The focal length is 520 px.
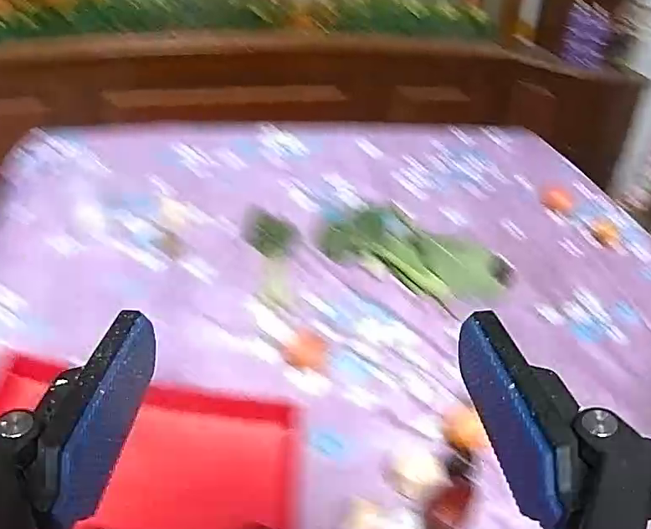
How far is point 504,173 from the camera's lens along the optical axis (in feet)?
2.484

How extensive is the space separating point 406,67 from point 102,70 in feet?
2.866

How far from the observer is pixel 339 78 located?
140.2 centimetres

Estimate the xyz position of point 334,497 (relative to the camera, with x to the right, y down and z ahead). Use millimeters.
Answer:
(7, 167, 341)

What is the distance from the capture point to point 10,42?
1101mm

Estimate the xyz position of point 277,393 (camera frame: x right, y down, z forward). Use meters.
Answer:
(-0.038, 0.106, 0.409)

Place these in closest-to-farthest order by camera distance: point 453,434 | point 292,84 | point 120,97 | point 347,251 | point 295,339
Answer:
point 453,434 → point 295,339 → point 347,251 → point 120,97 → point 292,84

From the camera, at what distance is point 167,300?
47.5 cm

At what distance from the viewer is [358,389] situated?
42.0 centimetres

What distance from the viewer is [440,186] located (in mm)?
707

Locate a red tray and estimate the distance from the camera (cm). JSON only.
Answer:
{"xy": [193, 488], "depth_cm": 32.8}

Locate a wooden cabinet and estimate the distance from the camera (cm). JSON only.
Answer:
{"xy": [227, 95], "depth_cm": 133.2}

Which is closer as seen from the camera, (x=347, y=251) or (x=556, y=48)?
(x=347, y=251)

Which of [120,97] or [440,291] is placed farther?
[120,97]

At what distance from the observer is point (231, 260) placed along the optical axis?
1.748 ft

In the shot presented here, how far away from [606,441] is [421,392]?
36.0 centimetres

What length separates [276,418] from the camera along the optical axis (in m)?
0.373

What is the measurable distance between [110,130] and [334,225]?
1.315 ft

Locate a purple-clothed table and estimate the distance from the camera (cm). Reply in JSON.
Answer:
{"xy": [603, 371], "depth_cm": 45.1}

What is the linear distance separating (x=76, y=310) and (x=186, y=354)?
11.9 cm
